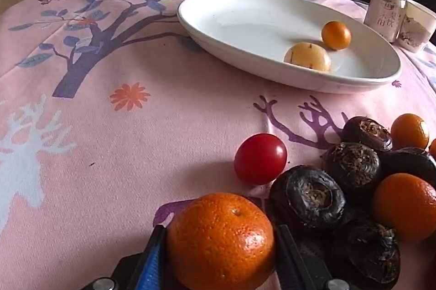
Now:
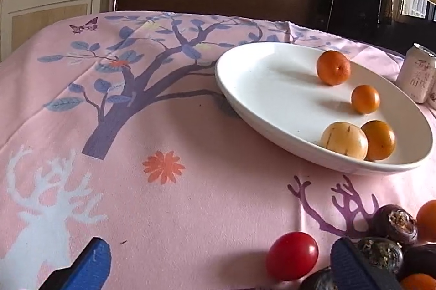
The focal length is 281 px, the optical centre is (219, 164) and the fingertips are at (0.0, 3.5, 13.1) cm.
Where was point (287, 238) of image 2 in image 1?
[253, 140]
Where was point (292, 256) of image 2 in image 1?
[260, 157]
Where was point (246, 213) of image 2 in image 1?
[212, 128]
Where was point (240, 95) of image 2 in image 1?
[202, 28]
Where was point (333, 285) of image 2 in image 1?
[305, 182]
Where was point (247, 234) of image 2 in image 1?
[214, 146]
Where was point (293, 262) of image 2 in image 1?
[260, 163]
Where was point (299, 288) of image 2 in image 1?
[270, 188]
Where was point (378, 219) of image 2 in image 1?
[349, 130]
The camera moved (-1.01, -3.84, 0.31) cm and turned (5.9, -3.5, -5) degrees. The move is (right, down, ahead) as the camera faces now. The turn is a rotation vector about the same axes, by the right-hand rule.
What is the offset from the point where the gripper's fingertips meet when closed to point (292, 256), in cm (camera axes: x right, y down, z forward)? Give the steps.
Same point in image 1: (260, 157)
Lens distortion: too large to triangulate
Estimated depth ~ 14.5 cm
Right of the camera ~ 4.0 cm
Down from the camera ~ 5.1 cm
Offset = (right, down, depth) - fingertips = (4.0, 5.1, 14.5) - (0.0, 3.5, 13.1) = (4.0, 1.6, 1.4) cm
Would closing now pinch that exact spot? no
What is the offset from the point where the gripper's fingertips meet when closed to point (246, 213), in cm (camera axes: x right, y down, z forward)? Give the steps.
Same point in image 1: (212, 128)
Lens distortion: small
Corrected for the turn = (212, 128) rotated by (-5.9, 3.5, 5) degrees = (231, 157)
Parallax in y = 157 - 213 = -56 px
Pixels from centre = 157 - 164 = -7 px
Depth = (focal length * move down - pixels from centre * move ahead) / parallax = (281 * (-3.84) - (-7) * 0.31) / (-56) = (-1079.04 - (-2.17)) / (-56) = -1076.87 / (-56) = 19.2 cm
Right of the camera = (x - centre x) * depth / focal length = (246 - 219) * 19.2 / 281 = 1.8 cm
Down from the camera = (y - centre y) * depth / focal length = (213 - 164) * 19.2 / 281 = 3.3 cm
Offset = (right, down, depth) - fingertips = (1.8, 3.3, 19.2) - (0.0, 3.5, 13.1) = (1.8, -0.2, 6.1) cm
Would closing now pinch that exact spot? no
